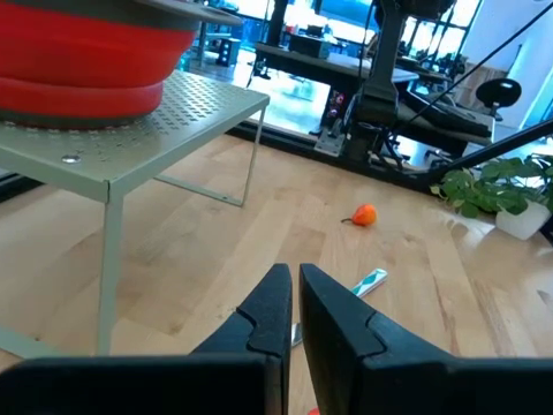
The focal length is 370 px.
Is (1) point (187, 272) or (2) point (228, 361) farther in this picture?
(1) point (187, 272)

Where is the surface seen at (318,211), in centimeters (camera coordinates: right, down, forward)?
(6.1, 0.6, 55.3)

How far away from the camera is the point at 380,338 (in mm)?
64

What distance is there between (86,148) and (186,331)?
0.552 feet

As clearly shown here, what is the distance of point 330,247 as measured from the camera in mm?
473

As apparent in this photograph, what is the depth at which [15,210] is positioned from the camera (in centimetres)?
38.4

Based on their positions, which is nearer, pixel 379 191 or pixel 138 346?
pixel 138 346

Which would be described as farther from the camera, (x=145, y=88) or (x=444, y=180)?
(x=444, y=180)

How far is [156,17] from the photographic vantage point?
0.188 m

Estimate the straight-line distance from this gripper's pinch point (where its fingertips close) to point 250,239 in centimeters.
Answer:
33.8

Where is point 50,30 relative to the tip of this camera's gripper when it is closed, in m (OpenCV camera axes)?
(-0.110, -0.103, 0.058)

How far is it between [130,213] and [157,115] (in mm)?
188

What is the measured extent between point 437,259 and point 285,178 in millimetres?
268

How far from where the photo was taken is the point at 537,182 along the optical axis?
0.625 metres

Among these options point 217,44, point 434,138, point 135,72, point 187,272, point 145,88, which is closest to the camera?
point 135,72

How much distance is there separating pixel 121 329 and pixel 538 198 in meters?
0.633

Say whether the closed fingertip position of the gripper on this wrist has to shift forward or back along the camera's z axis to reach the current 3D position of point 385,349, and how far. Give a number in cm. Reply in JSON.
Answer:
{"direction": "back", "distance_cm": 4.9}

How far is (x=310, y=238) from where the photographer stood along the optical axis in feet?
1.581

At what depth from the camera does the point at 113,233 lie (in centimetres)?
19.3

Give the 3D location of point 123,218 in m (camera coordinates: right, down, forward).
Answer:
(-0.176, 0.013, 0.420)

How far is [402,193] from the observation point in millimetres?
705

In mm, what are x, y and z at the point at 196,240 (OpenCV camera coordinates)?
(-91, 37, 416)

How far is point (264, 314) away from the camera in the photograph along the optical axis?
0.073 meters

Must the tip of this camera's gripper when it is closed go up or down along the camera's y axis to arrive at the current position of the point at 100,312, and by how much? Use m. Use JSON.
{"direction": "down", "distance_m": 0.042}

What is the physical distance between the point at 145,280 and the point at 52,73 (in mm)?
207

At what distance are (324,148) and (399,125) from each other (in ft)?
1.331

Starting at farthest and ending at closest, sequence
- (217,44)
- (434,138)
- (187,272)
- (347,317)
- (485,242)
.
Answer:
(217,44), (434,138), (485,242), (187,272), (347,317)
